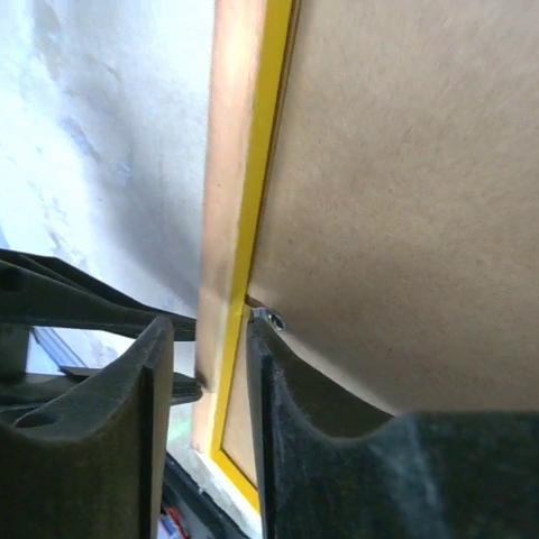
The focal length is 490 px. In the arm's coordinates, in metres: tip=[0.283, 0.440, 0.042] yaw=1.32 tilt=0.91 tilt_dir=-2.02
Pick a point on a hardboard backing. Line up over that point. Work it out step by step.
Hardboard backing: pixel (468, 263)
Spot straight below the gripper: (238, 310)
Gap right in the picture: about 0.055 m
Gap up in the picture: about 0.052 m
Picture right, in the arm's axes = (cos(yaw), sin(yaw)) = (cos(1.32), sin(1.32)) = (0.248, 0.969)
Picture up, in the arm's axes = (-sin(yaw), cos(yaw)) = (-0.969, 0.248)
Move = gap right * picture right + gap up * picture up = 0.055 * (0.248, 0.969) + 0.052 * (-0.969, 0.248) = (-0.037, 0.066) m
Goal = tip + move = (0.283, 0.440) + (-0.037, 0.066) = (0.246, 0.506) m
Distance to move = sqrt((-0.037)^2 + 0.066^2) = 0.076 m
Lined up before moving (within 0.02 m)? 0.076 >= 0.02, so no
